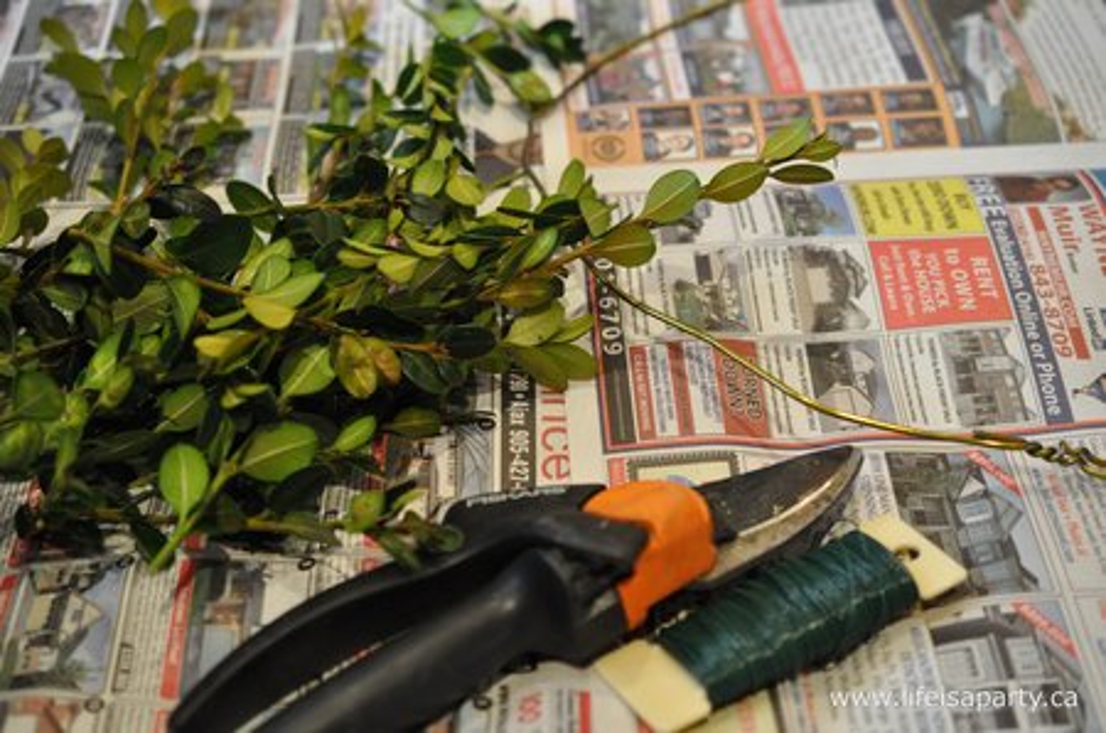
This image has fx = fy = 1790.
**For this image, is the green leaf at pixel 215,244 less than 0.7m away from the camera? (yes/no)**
Yes

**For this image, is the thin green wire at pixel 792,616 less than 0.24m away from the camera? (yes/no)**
No

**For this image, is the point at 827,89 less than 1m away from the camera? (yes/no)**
Yes

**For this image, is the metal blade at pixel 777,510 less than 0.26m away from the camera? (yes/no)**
No

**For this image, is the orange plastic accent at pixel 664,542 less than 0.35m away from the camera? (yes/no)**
No

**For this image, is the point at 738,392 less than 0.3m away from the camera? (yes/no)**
No

